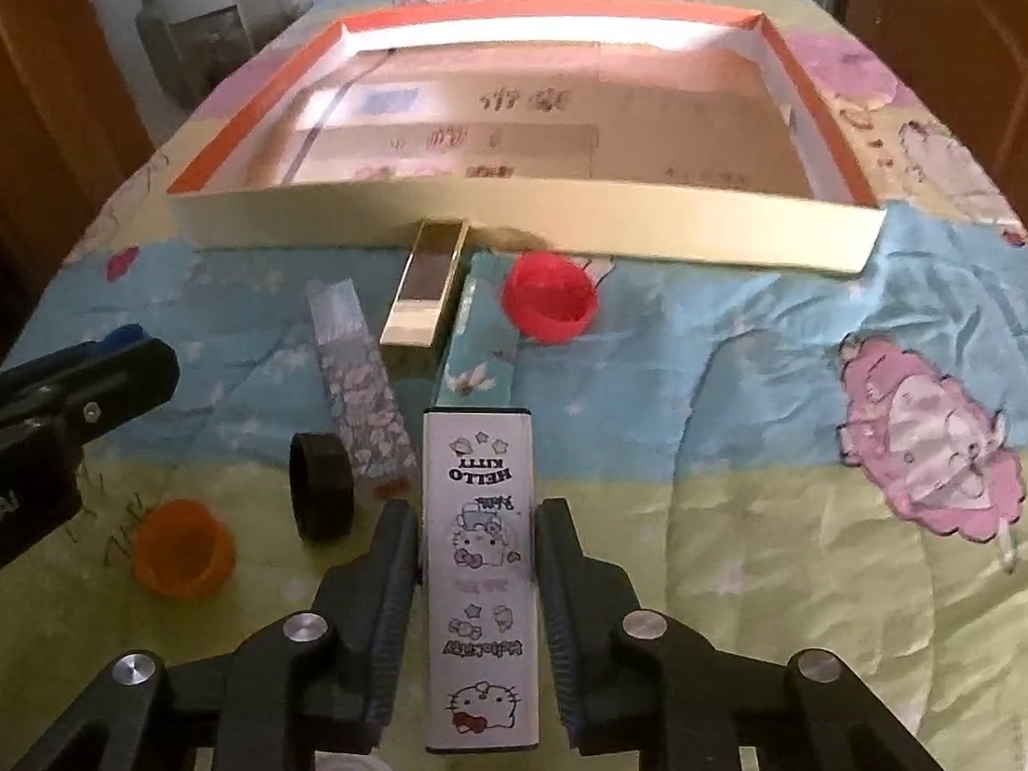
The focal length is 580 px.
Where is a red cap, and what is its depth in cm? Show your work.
Position in the image: (549, 293)
Opposite edges: (505, 278), (594, 319)
Apparent size = √((594 - 505)² + (319 - 278)²) = 98 px
True size ≈ 3.1 cm
Distance = focal length × true size / apparent size = 580 × 3.1 / 98 = 18.3 cm
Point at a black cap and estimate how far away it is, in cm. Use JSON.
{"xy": [320, 486], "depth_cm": 13.8}
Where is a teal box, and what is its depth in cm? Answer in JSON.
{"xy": [486, 353], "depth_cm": 17.7}
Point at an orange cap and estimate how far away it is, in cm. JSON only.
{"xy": [184, 544], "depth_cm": 15.0}
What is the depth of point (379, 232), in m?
0.222
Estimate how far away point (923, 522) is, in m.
0.128
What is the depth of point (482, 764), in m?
0.113
